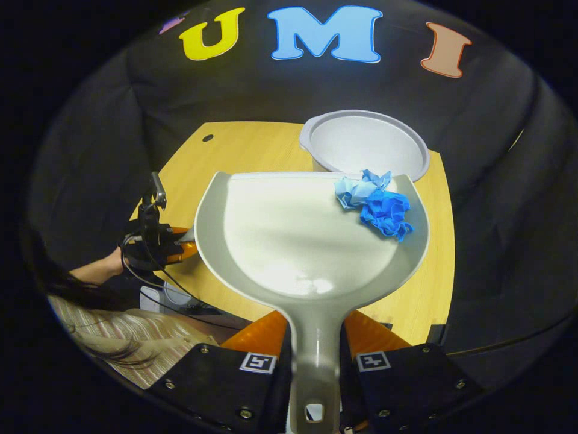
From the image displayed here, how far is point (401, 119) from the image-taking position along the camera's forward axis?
553mm

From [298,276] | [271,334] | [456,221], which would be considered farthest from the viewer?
[456,221]

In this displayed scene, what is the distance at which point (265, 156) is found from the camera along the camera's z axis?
65.6 cm

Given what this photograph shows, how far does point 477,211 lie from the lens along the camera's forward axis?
0.51 meters

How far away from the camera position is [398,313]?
1.187 ft

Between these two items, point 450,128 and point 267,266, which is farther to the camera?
point 450,128

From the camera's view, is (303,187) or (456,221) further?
(456,221)

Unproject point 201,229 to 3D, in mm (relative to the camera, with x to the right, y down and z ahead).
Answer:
(-75, 12, 151)

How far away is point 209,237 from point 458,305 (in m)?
0.81

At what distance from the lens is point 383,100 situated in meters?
0.51

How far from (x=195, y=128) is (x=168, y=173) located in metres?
0.34

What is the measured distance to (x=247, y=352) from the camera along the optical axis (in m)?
0.07

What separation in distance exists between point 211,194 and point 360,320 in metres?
0.17

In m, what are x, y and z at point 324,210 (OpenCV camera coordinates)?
(0.033, -0.007, 0.177)

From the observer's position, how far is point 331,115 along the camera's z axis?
357 mm

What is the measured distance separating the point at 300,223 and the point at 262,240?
0.04 m

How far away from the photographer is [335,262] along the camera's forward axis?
0.503ft

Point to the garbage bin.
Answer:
(342, 141)
